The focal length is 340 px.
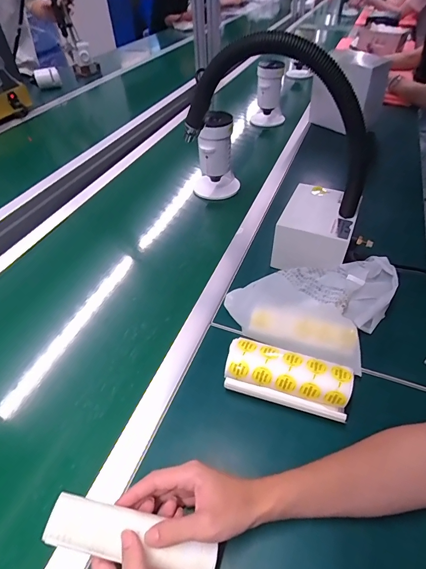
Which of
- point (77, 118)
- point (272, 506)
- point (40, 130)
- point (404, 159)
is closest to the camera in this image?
point (272, 506)

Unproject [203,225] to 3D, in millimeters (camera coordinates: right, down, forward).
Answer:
(-23, -149, 848)

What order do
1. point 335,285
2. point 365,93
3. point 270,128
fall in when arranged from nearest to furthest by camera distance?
point 335,285 → point 365,93 → point 270,128

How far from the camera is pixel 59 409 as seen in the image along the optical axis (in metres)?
0.49

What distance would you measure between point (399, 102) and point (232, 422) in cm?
126.6

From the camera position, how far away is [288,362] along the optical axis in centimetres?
45.0

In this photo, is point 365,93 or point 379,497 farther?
point 365,93

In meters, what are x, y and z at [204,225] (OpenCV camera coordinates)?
(-0.022, -0.149, 0.848)

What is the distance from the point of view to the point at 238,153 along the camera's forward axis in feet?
3.67

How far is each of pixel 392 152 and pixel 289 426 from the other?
78.2cm

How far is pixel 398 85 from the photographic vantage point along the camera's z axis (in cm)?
110.5

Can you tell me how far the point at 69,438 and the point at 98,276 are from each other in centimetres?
120.5

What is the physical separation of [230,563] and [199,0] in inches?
67.60

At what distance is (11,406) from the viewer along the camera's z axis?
41.69 inches

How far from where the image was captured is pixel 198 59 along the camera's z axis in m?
1.53

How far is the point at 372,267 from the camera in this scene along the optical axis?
0.58 metres

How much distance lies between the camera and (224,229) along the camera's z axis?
88.7 cm

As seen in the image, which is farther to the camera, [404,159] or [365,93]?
[365,93]

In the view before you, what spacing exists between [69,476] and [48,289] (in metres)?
1.21

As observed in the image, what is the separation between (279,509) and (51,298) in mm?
1393

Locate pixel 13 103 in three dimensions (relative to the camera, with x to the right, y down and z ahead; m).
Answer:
(-0.742, -0.672, 1.251)

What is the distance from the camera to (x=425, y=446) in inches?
14.34

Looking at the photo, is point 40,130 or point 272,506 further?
point 40,130
